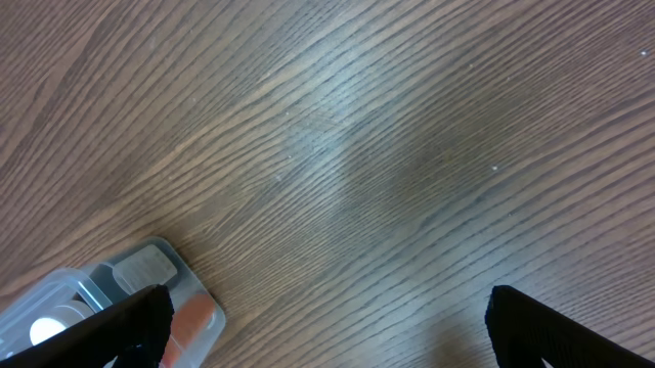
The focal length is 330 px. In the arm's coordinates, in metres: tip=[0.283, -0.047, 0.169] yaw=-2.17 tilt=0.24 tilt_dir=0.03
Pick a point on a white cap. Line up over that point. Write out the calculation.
White cap: pixel (74, 311)
Going straight down, the gripper lands at: (358, 175)
Gap right in the picture ≈ -0.180 m
Gap up in the picture ≈ -0.078 m
Picture right, in the arm's axes = (cos(yaw), sin(yaw)) = (cos(-2.17), sin(-2.17)) = (-0.564, -0.826)
Picture up, in the arm's axes = (-sin(yaw), cos(yaw)) = (0.826, -0.564)
Move = gap right * picture right + gap up * picture up = -0.180 * (-0.564, -0.826) + (-0.078) * (0.826, -0.564) = (0.037, 0.193) m
Goal = tip + move = (0.283, -0.047) + (0.037, 0.193) = (0.320, 0.146) m
Length of the move = sqrt(0.037^2 + 0.193^2) = 0.197 m
Lined up to begin with (within 0.02 m)? 0.197 >= 0.02, so no
